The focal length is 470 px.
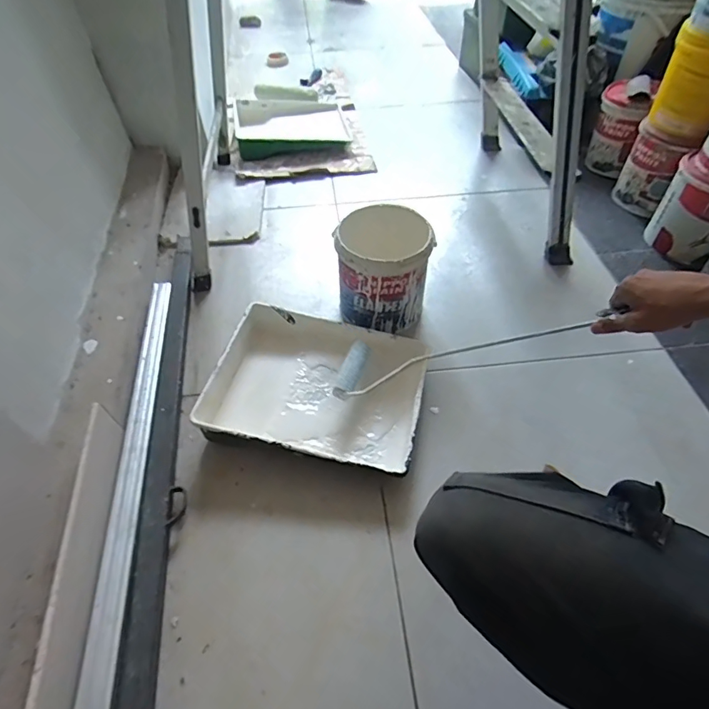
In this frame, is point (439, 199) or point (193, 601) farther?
point (439, 199)

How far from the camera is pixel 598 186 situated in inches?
52.96

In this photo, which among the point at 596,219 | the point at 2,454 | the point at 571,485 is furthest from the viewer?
the point at 596,219

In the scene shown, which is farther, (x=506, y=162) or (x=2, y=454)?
(x=506, y=162)

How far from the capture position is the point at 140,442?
2.446 ft

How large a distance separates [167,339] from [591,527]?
2.582ft

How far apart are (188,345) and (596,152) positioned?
1.24 m

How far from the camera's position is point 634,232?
119.2 cm

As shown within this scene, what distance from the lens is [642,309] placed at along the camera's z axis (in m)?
0.49

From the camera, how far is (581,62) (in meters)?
0.80

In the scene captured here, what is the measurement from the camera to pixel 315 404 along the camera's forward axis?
83.2 cm

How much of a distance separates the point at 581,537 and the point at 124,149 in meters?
1.34

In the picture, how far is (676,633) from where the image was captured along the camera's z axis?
34.2cm

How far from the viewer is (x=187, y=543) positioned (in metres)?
0.70

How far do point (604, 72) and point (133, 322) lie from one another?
54.64 inches

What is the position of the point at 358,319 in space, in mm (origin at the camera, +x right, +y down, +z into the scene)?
(8, -71, 959)

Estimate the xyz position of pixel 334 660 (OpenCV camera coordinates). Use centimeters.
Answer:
(-2.6, 39.4, 60.3)

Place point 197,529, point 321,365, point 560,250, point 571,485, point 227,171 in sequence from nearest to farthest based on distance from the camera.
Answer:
1. point 571,485
2. point 197,529
3. point 321,365
4. point 560,250
5. point 227,171

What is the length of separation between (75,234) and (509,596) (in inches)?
37.34

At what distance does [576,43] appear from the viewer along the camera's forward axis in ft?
2.51

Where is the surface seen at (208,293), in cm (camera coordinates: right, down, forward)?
(-32.8, -13.7, 105.3)

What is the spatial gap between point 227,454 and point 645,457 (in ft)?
2.33

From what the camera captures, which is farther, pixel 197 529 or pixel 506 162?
pixel 506 162
